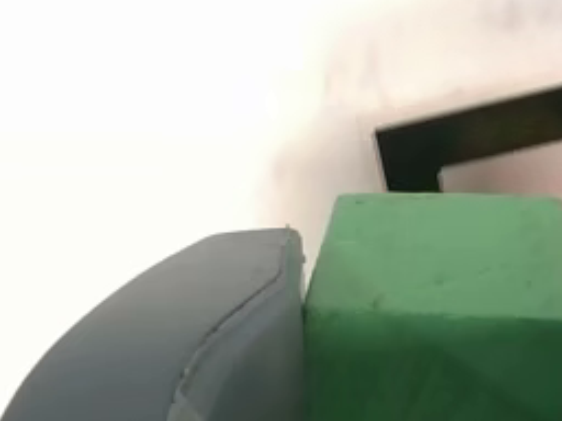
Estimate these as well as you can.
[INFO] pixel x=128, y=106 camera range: 27.7 centimetres
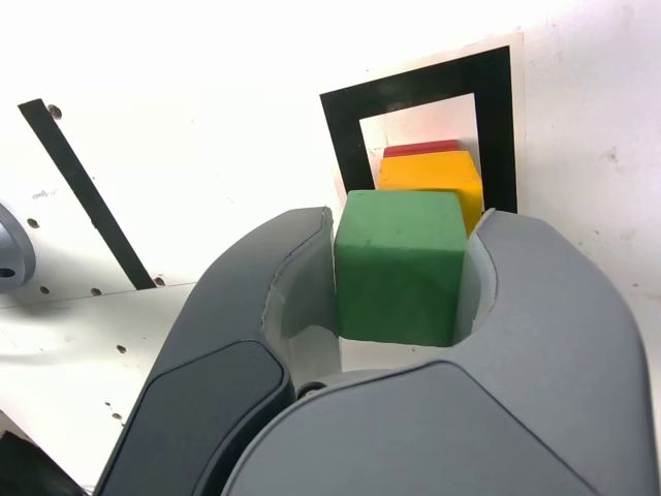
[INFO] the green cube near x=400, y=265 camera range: 10.9 centimetres
